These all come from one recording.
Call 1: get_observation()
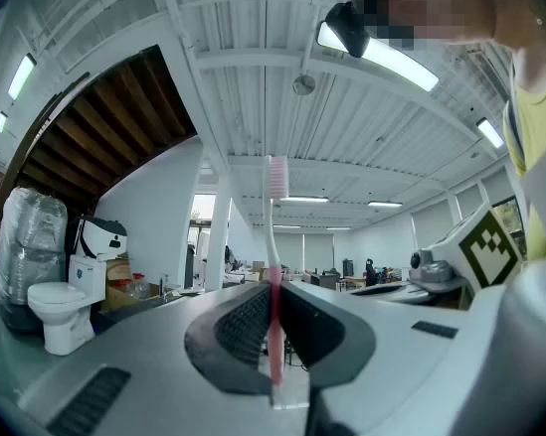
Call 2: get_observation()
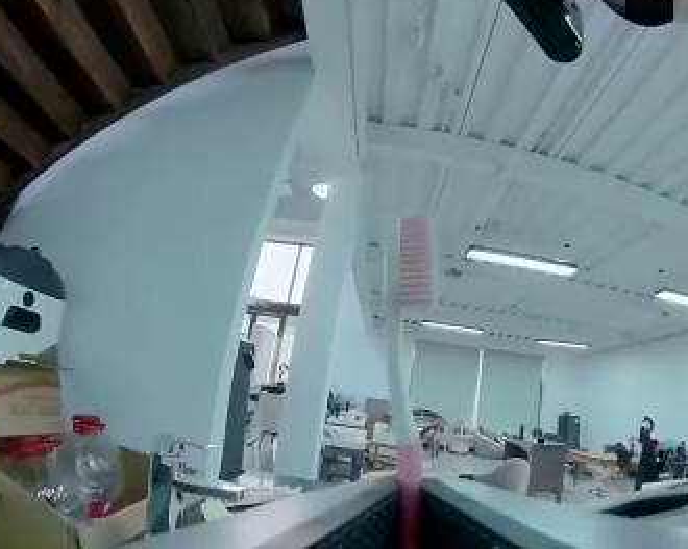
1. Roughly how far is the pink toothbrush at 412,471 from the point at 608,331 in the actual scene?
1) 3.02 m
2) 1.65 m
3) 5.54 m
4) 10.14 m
3) 5.54 m
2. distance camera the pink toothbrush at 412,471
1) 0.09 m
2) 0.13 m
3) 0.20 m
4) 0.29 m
1) 0.09 m
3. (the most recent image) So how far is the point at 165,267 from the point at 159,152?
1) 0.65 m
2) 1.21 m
1) 0.65 m
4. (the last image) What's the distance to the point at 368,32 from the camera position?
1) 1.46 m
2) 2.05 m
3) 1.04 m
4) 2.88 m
1) 1.46 m
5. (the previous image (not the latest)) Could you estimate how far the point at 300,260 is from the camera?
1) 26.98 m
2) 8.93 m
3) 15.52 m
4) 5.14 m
4) 5.14 m
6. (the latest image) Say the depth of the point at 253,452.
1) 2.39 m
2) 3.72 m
2) 3.72 m
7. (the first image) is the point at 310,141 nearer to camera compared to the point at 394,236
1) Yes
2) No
1) Yes
